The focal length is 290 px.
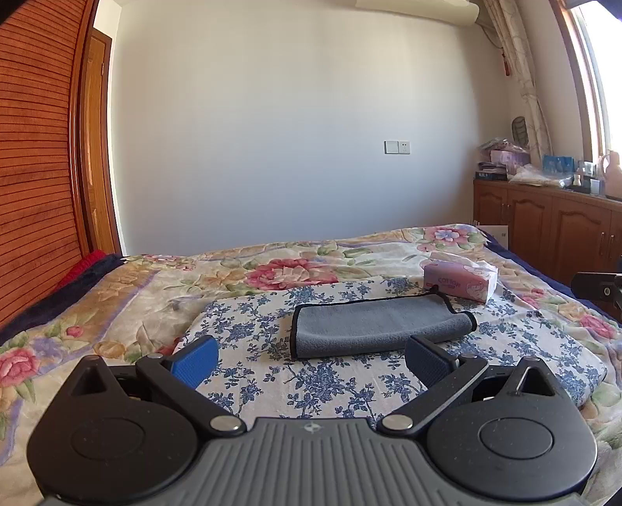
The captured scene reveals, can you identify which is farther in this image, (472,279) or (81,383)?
(472,279)

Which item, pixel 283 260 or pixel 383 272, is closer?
pixel 383 272

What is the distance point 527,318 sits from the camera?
0.415 metres

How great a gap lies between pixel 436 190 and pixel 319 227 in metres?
0.819

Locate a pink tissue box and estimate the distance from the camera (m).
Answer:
(460, 275), 0.532 m

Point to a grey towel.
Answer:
(372, 325)

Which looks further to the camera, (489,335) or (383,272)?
(383,272)

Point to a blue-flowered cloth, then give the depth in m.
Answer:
[271,374], 0.364 m

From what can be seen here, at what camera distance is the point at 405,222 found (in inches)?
71.60

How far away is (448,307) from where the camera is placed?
483 millimetres

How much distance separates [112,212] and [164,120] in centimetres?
69.0

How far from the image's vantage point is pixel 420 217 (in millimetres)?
1814

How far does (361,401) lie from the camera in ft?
0.982

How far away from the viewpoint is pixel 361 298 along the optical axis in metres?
0.600

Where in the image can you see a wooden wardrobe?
(33, 175)

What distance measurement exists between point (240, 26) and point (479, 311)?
1984mm

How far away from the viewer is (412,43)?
1492 mm

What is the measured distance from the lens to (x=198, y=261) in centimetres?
97.9

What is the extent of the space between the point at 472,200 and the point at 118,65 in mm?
2688

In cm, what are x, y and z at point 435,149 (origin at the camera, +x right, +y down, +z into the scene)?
(80.9, -68.9, 169.9)

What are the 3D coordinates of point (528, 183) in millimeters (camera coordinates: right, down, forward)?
(1164, -393, 1211)
